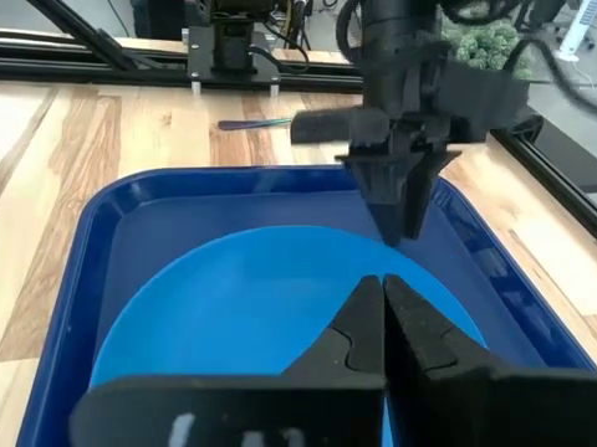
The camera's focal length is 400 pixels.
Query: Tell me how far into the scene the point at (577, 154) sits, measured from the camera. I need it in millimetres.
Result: around 2236 mm
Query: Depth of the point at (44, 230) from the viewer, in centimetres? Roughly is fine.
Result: around 34 cm
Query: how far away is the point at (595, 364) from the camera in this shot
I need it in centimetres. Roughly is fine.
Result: around 27 cm
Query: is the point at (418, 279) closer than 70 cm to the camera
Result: yes
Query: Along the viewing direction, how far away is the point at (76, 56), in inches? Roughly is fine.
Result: around 21 in
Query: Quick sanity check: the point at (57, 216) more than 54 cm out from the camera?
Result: no
